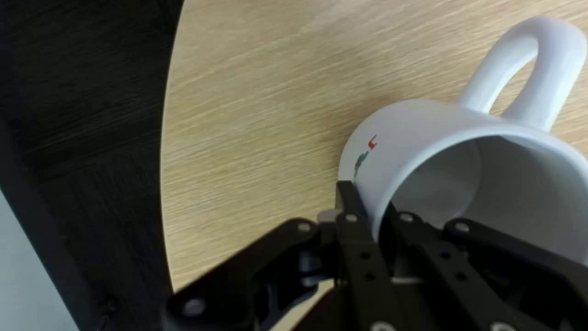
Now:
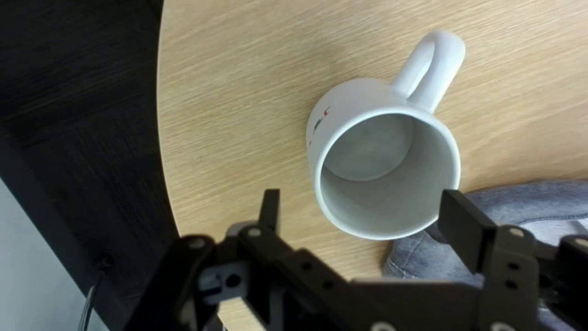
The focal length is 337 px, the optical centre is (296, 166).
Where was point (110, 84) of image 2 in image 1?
[130, 121]
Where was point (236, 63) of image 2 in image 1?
[257, 111]
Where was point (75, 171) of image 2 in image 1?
[88, 207]
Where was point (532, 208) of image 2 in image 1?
out of view
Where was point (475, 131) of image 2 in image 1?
hidden
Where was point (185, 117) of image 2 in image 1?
[193, 173]
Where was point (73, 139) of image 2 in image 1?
[89, 175]
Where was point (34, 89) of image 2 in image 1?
[56, 124]
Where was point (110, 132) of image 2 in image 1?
[127, 169]
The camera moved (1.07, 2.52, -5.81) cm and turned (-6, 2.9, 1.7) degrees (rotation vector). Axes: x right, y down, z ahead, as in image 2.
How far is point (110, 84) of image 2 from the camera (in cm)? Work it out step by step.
In image 1: (130, 121)
Lens distortion: small
Corrected for the turn = (130, 121) rotated by (6, -2.9, -1.7) degrees = (103, 88)
Disparity in x = 103 - 110 = -7 px, too small to triangulate
Estimated depth: about 104.4 cm
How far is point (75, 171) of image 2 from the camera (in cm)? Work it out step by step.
In image 1: (88, 207)
Lens distortion: small
Corrected for the turn = (88, 207) rotated by (6, -2.9, -1.7) degrees = (66, 179)
Disparity in x = 66 - 75 = -9 px, too small to triangulate
Estimated depth: about 115.2 cm
